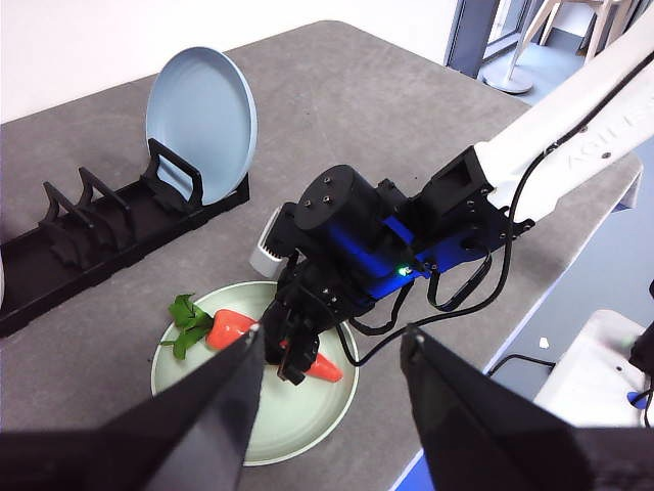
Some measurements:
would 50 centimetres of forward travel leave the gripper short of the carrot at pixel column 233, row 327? Nope
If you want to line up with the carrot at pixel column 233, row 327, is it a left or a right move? Left
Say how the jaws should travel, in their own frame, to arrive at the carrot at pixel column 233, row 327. 10.7 centimetres to the left, 17.9 centimetres down, 31.9 centimetres forward
